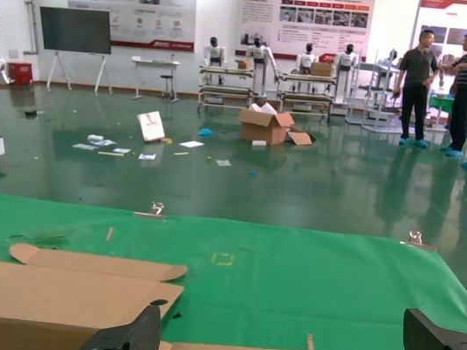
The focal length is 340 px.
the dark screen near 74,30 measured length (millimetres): 1186
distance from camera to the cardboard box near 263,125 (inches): 168.7
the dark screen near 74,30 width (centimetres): 70.7
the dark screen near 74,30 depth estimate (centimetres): 610.4
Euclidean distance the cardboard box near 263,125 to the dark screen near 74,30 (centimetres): 432.2
